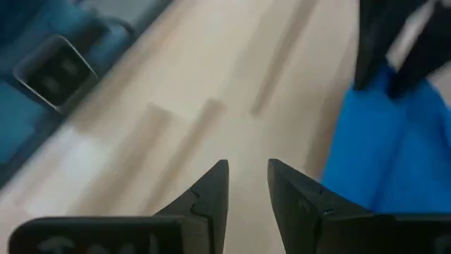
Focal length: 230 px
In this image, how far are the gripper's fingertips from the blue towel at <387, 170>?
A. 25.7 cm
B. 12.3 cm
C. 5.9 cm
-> B. 12.3 cm
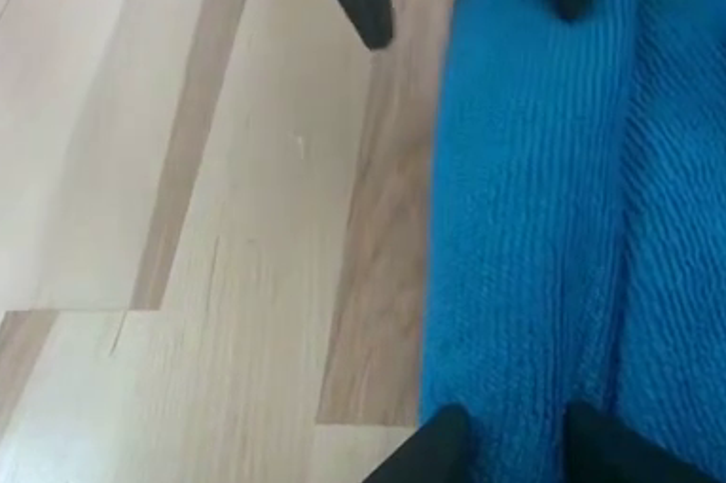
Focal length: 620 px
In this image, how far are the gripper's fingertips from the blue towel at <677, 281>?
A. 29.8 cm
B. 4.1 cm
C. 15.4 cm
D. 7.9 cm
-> B. 4.1 cm
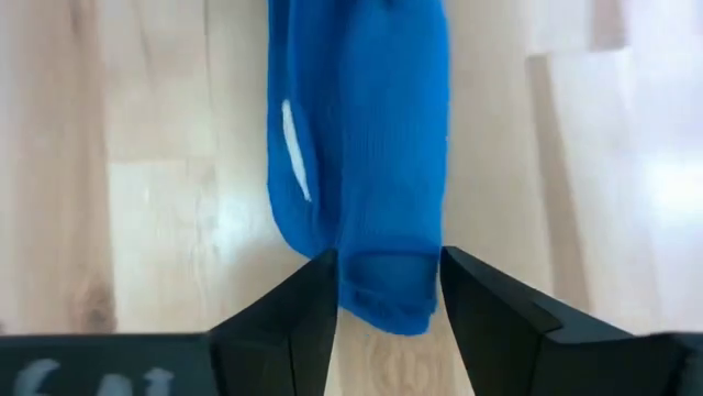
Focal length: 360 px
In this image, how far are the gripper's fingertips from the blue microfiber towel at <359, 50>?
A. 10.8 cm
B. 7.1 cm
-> B. 7.1 cm
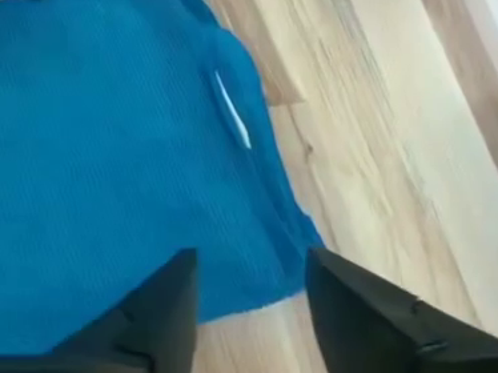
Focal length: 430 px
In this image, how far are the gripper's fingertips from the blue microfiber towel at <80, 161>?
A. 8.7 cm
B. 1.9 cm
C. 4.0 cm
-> A. 8.7 cm
